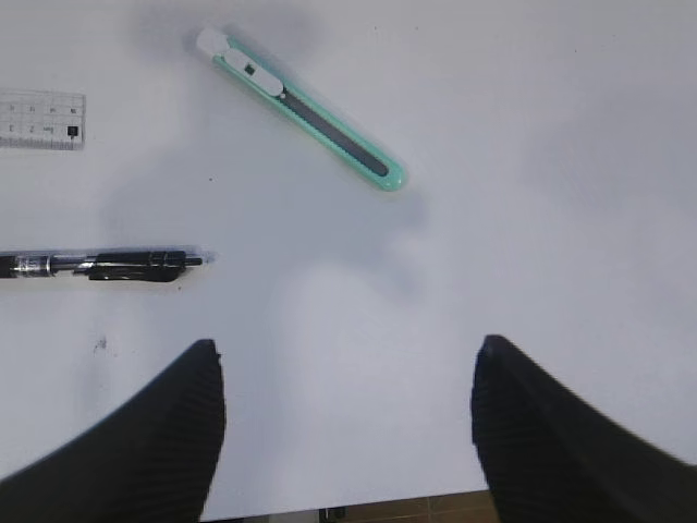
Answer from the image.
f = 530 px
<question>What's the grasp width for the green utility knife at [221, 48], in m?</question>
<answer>I'd estimate 0.014 meters.</answer>
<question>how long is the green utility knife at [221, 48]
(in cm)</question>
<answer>Maybe 12.9 centimeters.</answer>
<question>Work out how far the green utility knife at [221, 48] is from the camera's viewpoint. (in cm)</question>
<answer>About 27.3 centimeters from the camera.</answer>
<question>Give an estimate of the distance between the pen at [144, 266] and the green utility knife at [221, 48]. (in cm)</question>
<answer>Approximately 11.7 centimeters.</answer>
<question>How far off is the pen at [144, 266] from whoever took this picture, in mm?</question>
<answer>It's about 272 millimeters away.</answer>
